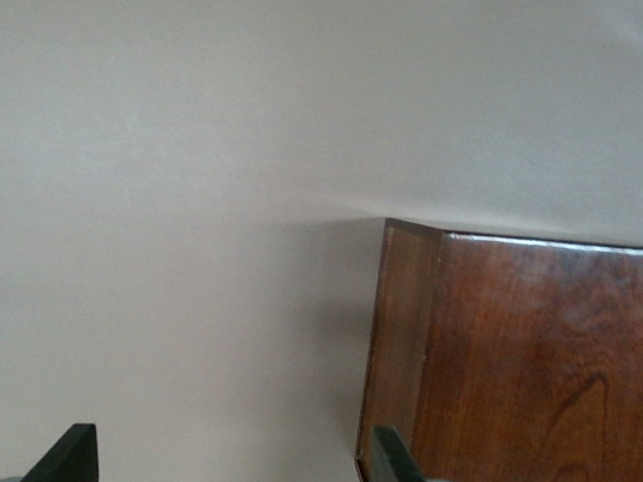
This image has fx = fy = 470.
Hey, is the wooden box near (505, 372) within 7 in of your fingertips right now? Answer yes or no.
Answer:
No.
